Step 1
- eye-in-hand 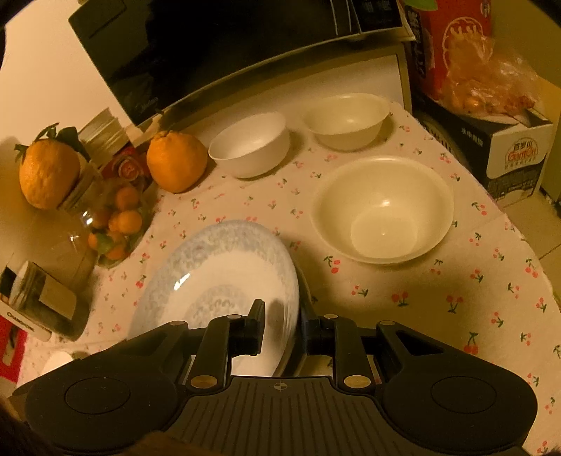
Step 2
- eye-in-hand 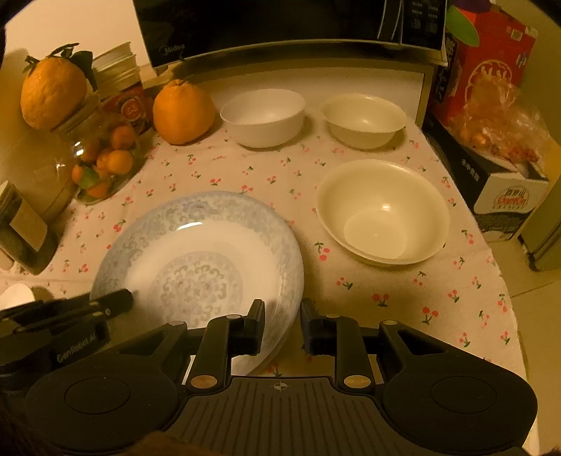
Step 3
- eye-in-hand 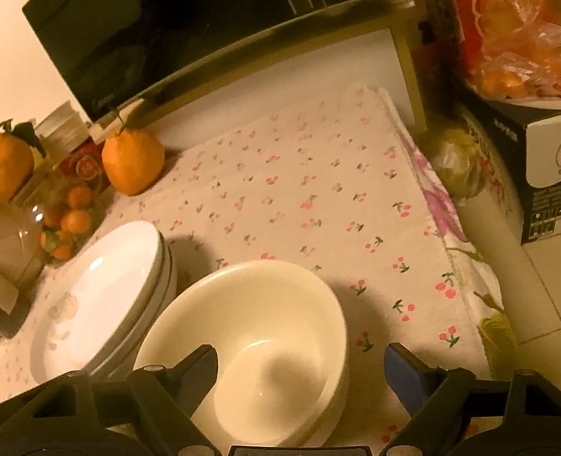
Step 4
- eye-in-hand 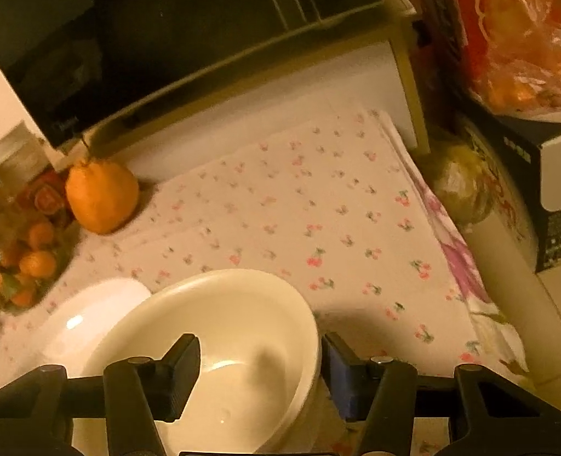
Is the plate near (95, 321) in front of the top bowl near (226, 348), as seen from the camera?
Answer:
no
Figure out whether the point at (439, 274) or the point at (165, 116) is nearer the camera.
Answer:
the point at (439, 274)
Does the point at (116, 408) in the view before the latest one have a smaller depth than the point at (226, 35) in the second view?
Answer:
yes
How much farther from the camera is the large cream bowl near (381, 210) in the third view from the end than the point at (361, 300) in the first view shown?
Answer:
5.1 centimeters
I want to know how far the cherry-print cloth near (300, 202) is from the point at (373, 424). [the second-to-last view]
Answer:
20.1 centimeters
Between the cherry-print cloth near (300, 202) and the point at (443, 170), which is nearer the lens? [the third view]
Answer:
the cherry-print cloth near (300, 202)
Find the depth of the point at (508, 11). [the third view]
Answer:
39.1 centimeters
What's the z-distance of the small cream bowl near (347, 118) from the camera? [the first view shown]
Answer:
33.1 centimeters
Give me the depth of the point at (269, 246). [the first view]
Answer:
16.9 centimeters
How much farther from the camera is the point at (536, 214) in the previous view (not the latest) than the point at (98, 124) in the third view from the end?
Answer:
20.8 centimeters
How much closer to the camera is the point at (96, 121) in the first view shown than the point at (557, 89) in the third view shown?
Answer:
7.6 centimeters
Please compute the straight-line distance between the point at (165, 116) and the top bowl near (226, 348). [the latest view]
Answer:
40.5 centimeters
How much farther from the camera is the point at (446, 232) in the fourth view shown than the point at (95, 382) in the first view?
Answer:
25.1 centimeters
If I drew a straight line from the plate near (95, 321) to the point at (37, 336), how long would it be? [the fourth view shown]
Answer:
6.2 centimeters
